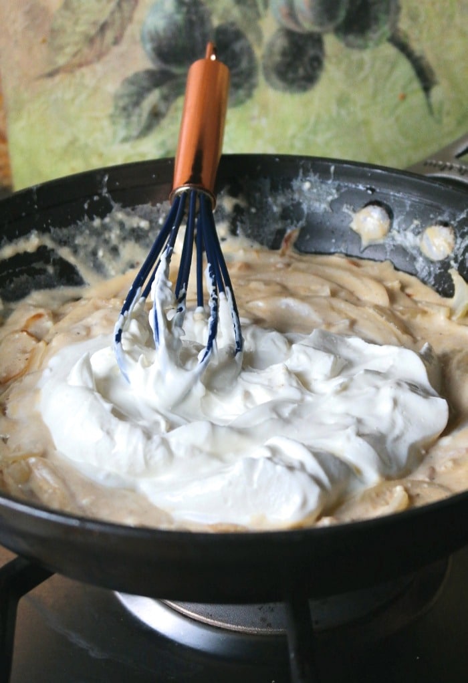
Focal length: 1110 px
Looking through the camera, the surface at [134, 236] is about 62.9 centimeters away.
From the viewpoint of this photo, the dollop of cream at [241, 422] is 47.0 centimeters away.
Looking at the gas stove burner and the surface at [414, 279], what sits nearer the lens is the gas stove burner.
